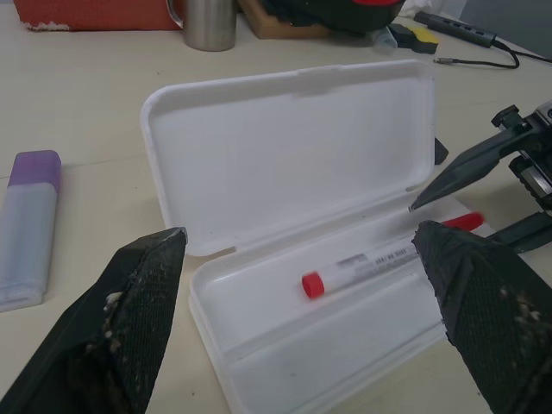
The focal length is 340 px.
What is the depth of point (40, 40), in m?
0.419
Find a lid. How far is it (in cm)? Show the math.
Position in the image: (263, 157)
Endpoints: (283, 72), (302, 227)
Apparent span = √((302 − 283)² + (227 − 72)²) = 156 px
True span ≈ 9.9 cm
Distance from the camera = focal length × true span / apparent span = 340 × 9.9 / 156 = 21.6 cm
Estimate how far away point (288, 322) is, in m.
0.190
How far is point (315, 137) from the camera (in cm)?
21.3
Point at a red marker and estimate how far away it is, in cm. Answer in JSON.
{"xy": [366, 265], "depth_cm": 22.2}
